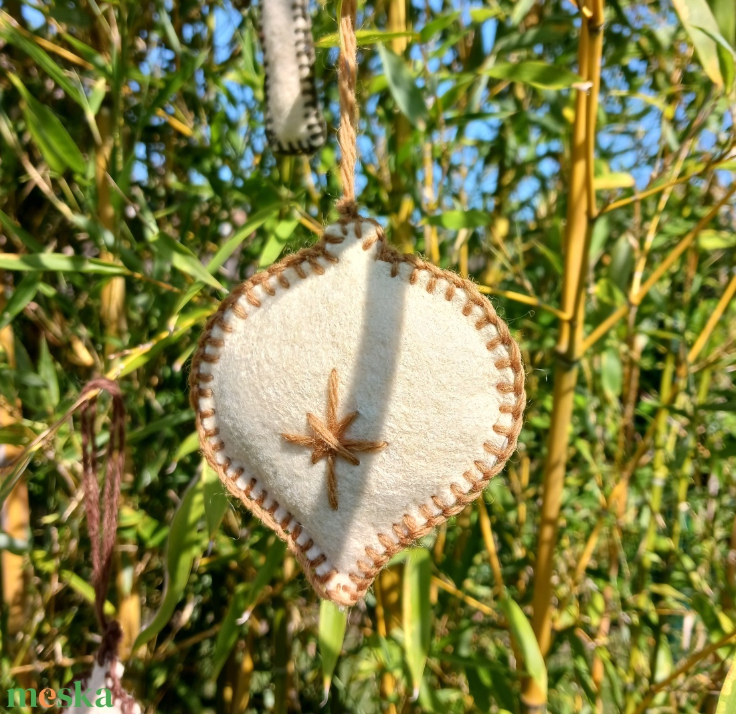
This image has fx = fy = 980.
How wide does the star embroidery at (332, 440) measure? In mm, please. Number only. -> 25
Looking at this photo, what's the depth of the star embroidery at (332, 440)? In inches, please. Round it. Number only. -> 9
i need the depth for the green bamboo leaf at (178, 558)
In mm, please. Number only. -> 286
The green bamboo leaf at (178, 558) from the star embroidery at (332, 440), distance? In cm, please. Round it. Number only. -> 8
